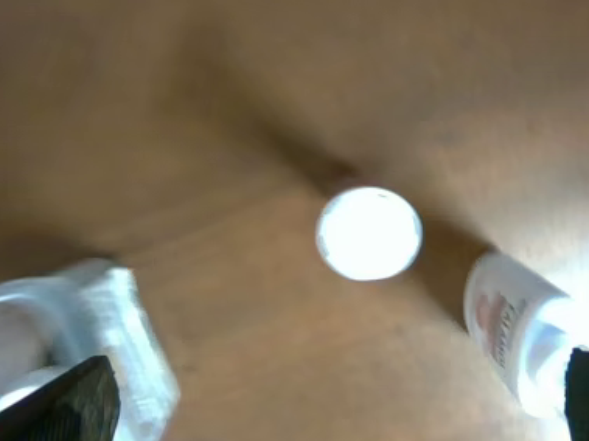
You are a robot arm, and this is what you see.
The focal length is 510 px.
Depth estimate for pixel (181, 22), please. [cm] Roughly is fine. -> 31 cm
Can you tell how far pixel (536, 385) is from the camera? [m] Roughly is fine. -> 0.23 m
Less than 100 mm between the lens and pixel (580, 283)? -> no
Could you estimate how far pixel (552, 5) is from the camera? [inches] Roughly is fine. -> 11 in
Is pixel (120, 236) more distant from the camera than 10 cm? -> yes
